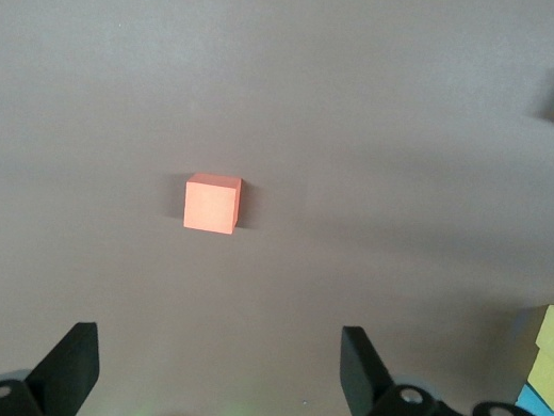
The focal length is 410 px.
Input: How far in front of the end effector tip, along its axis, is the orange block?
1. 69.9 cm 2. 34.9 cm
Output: 2
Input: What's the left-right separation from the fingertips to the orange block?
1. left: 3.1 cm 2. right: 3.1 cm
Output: 1
